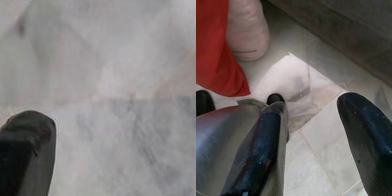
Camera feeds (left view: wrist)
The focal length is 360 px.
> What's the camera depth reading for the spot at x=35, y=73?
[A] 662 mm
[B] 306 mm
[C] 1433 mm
[A]
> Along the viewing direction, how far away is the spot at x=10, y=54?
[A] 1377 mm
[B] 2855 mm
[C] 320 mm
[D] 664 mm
[D]
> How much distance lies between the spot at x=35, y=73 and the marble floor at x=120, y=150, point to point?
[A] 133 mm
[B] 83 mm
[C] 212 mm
[C]
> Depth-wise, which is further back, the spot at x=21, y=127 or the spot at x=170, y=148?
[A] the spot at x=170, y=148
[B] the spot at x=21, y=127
[A]
